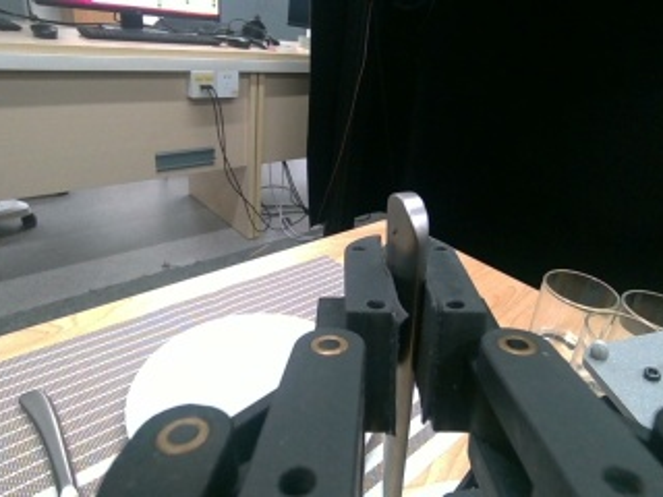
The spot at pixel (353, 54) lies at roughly 1.432 metres from the camera.
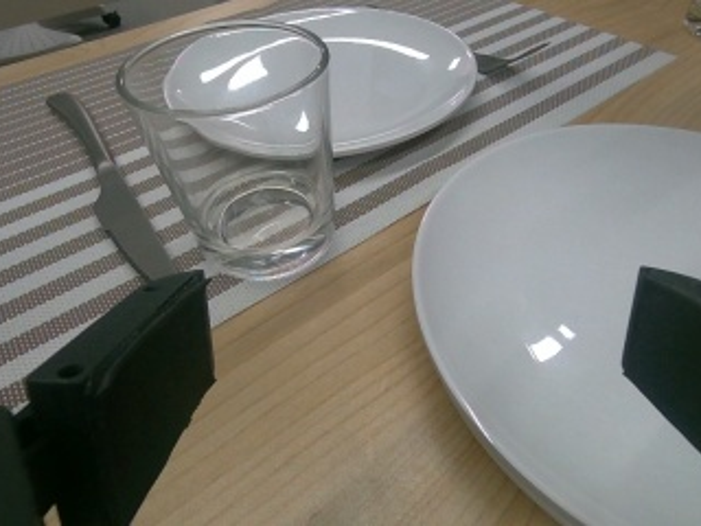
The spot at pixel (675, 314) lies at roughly 0.079 metres from the camera.
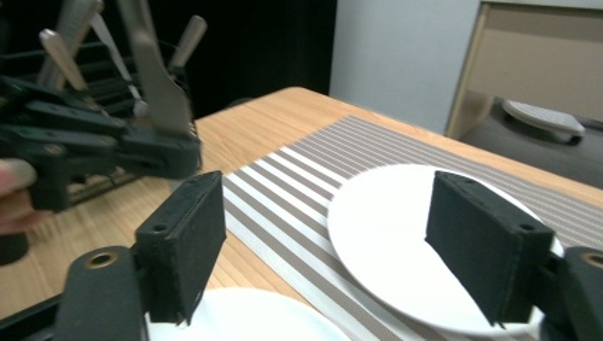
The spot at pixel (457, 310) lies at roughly 0.228 metres from the camera.
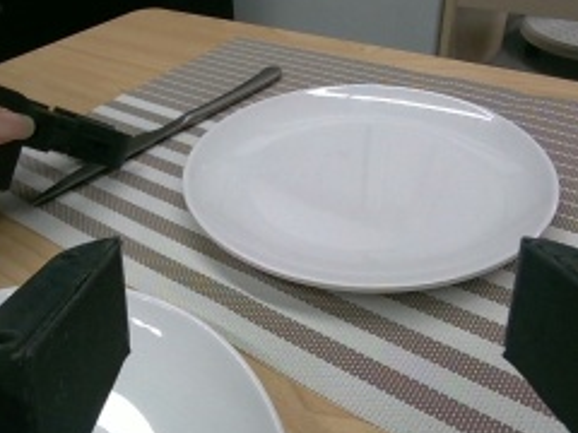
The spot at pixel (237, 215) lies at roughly 0.281 metres from the camera.
